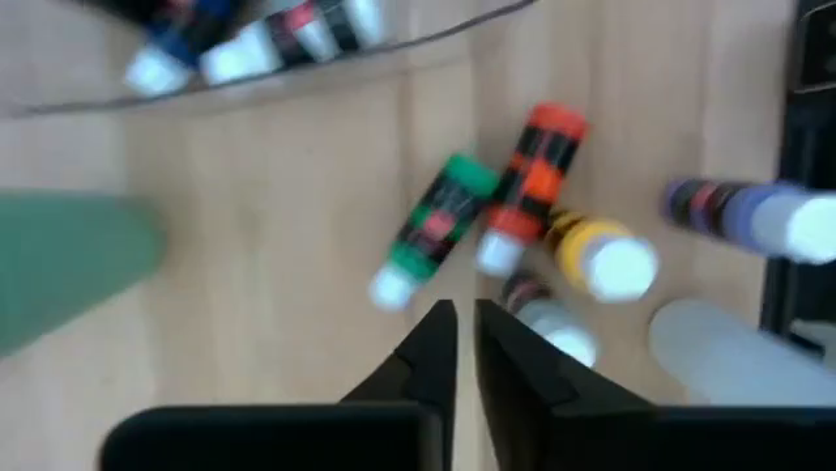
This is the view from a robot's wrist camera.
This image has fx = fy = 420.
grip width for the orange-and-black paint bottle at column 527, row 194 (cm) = 3.3
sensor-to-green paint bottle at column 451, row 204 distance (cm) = 23.8
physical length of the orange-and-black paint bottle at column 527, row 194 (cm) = 9.9
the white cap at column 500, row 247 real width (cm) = 2.3
